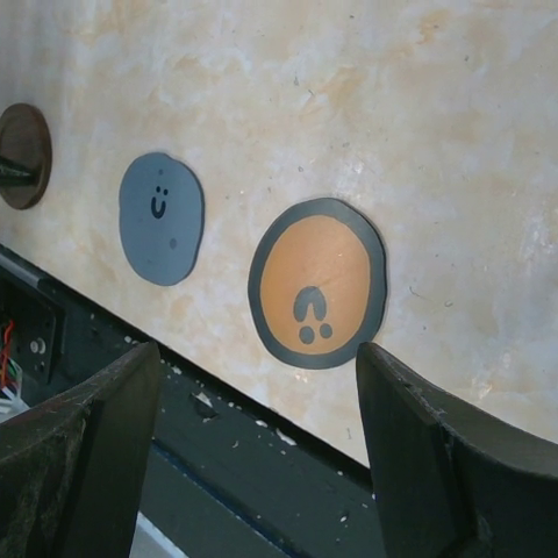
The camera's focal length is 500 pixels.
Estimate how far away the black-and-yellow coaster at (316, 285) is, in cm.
26.2
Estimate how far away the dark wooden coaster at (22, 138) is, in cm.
42.9
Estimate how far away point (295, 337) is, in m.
0.27
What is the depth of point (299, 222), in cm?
26.7
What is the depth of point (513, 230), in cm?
20.6
